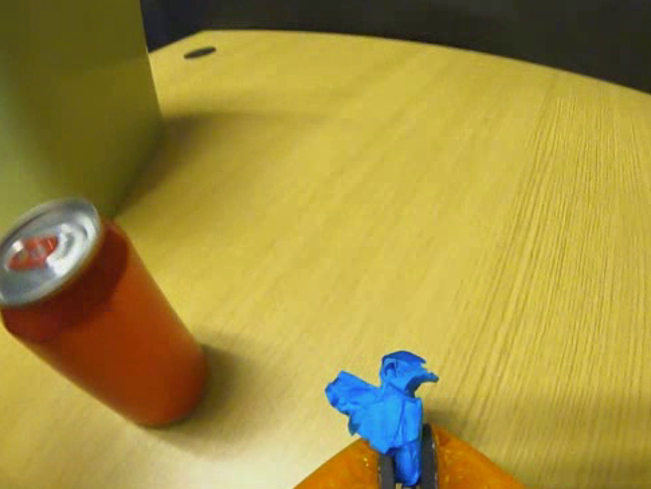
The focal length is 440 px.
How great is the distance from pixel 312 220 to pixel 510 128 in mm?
231

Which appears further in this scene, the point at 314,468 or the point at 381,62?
the point at 381,62

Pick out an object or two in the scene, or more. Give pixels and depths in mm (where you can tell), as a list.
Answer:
- wooden desktop [567,196]: 291 mm
- green bin [16,69]
- blue crumpled paper [385,409]: 129 mm
- red pop can [99,317]: 137 mm

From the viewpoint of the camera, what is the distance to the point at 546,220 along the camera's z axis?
0.273 m

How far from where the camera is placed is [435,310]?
9.00 inches

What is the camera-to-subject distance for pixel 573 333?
0.203 metres

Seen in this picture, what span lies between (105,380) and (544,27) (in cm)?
65.5

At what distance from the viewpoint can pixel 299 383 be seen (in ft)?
0.672

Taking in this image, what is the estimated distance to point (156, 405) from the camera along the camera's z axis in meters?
0.177

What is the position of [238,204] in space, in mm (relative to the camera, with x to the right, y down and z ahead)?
(-66, -33, 315)

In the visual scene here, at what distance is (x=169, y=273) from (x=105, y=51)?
207mm

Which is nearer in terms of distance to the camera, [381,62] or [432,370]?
[432,370]

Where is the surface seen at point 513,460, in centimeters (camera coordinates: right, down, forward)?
(8.0, 11.2, 15.8)

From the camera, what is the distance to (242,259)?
10.74 inches

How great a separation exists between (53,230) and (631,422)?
10.85 inches

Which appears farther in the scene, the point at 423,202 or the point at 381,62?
the point at 381,62

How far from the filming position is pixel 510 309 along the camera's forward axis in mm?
222

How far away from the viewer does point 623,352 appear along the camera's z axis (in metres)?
0.187
